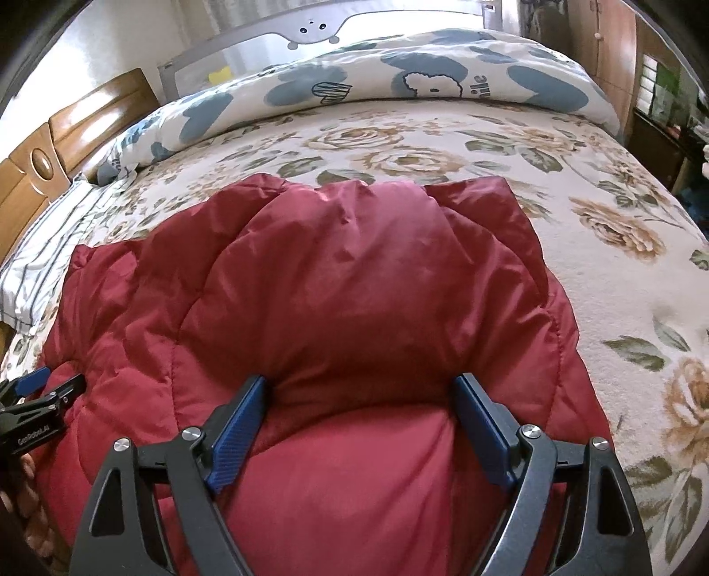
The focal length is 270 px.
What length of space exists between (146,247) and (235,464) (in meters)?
0.156

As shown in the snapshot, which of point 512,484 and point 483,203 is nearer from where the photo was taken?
point 512,484

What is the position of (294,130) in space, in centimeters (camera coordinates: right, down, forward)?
(-14.0, -37.0, 48.6)

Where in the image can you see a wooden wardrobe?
(616,49)

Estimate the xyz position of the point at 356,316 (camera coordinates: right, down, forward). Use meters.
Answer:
(-0.001, 0.005, 0.100)

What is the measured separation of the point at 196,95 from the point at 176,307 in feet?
3.351

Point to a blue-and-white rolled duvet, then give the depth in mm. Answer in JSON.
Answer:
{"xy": [399, 84], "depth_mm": 501}

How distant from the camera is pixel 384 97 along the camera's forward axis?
1.771ft

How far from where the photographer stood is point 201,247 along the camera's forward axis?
13.1cm

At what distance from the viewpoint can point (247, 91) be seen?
53.1cm

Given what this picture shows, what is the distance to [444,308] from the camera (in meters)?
0.104

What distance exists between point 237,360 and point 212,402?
0.024 metres

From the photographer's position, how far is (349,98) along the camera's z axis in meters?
0.535

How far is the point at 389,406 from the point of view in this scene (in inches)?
4.06

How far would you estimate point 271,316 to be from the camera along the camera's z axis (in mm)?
108

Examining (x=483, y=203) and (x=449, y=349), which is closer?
(x=449, y=349)

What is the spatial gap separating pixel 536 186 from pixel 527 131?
24.4cm

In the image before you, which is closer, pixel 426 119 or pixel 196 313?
pixel 196 313

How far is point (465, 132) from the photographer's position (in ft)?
1.251
